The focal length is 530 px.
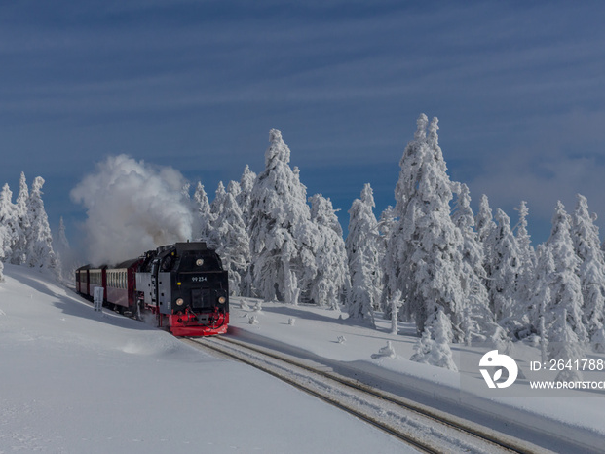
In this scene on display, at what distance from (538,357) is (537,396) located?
80.9ft

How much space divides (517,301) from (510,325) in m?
5.45

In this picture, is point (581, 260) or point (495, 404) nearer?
point (495, 404)

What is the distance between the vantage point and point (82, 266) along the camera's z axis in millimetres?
49318

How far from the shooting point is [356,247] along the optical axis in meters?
55.0

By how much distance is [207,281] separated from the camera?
24.2 metres

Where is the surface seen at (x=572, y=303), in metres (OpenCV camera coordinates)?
(16.39, 4.64, 32.33)

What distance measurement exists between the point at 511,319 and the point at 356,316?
11021 mm

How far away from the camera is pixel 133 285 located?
3135 centimetres

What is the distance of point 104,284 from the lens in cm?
3947

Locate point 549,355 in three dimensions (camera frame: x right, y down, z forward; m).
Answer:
(11.14, 5.76, 23.96)

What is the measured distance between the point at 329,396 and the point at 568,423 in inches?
195

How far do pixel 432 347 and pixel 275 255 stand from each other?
25720 mm

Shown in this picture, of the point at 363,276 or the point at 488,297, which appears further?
the point at 488,297

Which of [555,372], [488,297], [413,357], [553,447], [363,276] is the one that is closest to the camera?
[553,447]

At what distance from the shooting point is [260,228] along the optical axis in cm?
4268

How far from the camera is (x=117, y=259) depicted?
3689cm

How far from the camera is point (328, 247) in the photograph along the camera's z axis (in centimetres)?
4961

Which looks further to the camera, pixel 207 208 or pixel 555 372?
pixel 207 208

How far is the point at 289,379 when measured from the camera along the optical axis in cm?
1396

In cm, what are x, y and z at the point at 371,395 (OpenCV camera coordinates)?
(157, 382, 1212)

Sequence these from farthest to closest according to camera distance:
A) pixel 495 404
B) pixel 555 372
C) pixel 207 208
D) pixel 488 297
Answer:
1. pixel 207 208
2. pixel 488 297
3. pixel 555 372
4. pixel 495 404

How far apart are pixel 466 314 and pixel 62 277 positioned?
6159cm
